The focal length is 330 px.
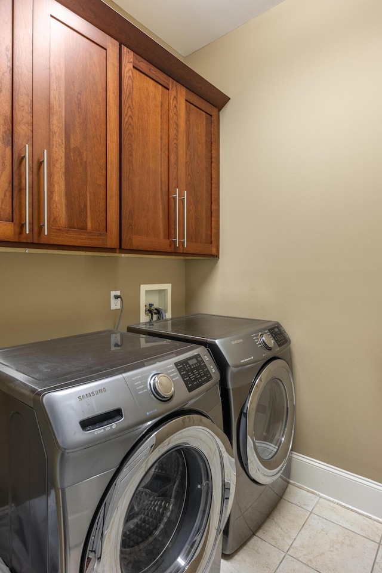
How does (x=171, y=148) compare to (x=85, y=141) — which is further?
(x=171, y=148)

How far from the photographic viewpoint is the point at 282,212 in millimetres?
1952

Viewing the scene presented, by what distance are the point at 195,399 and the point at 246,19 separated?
224 cm

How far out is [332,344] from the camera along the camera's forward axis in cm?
180

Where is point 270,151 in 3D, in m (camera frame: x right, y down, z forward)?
(0.47, -0.81, 1.99)

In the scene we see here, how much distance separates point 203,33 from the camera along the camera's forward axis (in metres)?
2.16

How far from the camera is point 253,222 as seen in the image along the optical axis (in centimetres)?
207

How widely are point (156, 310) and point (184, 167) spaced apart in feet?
2.96

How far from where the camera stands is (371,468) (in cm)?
168

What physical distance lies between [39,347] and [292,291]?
1.36 metres

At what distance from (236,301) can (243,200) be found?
65cm

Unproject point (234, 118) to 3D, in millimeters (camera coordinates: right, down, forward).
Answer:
(277, -1076, 2129)

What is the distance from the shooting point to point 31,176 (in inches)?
47.3

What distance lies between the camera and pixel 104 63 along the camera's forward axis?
146 centimetres

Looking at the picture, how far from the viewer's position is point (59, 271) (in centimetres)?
168

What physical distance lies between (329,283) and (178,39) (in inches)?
74.2

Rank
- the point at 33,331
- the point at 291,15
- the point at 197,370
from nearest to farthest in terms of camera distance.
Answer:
1. the point at 197,370
2. the point at 33,331
3. the point at 291,15

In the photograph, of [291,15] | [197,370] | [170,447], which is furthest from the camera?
[291,15]

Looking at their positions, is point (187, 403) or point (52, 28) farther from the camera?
point (52, 28)

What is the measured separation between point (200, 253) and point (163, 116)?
78 centimetres

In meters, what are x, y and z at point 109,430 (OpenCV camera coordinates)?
(-0.21, 0.36, 0.84)

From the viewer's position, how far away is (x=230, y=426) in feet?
4.45

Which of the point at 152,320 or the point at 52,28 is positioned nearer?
the point at 52,28
